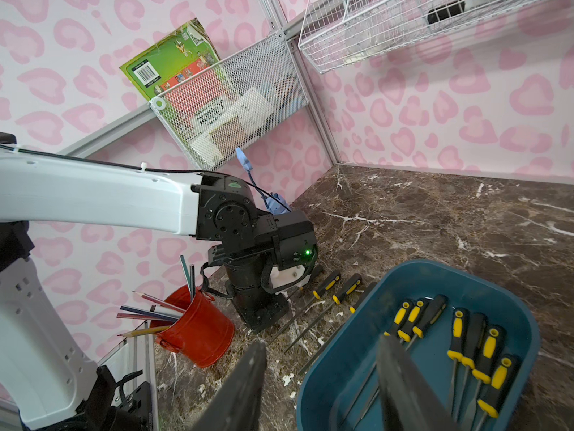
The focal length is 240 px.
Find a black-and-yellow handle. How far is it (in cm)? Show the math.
Pixel: (491, 400)
Endpoints: (486, 412), (511, 354)
Apparent size = √((511 − 486)² + (412 − 354)²) = 63 px
Real size ≈ 6.1 cm
Distance from the camera = focal length × real size ÷ apparent size = 240 × 6.1 ÷ 63 = 23.2 cm
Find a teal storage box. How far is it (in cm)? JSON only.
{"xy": [422, 278], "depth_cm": 34.4}
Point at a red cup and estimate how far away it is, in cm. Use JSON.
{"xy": [200, 335], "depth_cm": 42.6}
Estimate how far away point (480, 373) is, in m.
0.259
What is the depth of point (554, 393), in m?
0.236
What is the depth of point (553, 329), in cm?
27.1
